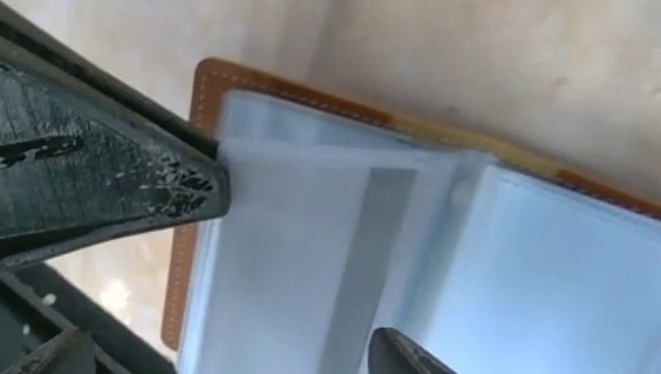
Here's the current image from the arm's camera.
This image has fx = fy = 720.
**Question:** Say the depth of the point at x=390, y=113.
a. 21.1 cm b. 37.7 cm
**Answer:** a. 21.1 cm

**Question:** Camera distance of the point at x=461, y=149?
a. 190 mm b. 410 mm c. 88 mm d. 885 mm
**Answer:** a. 190 mm

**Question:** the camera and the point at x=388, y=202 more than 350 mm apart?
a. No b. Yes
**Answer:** a. No

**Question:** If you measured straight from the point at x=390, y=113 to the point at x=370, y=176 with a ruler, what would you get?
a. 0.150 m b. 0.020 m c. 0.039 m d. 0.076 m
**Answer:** c. 0.039 m

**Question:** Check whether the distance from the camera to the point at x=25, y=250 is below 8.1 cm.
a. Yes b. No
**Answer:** b. No

